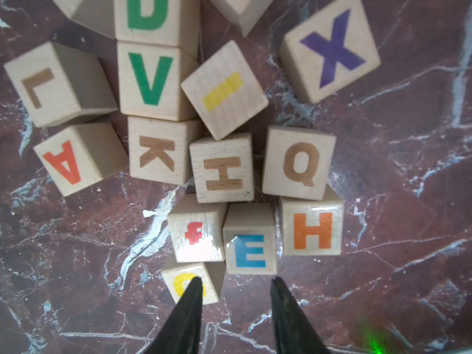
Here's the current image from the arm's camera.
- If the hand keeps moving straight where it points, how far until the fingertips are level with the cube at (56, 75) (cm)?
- about 4.1 cm
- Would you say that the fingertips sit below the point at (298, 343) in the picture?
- no
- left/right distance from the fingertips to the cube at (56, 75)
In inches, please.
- left 3.4 in
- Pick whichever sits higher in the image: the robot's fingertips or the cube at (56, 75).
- the cube at (56, 75)
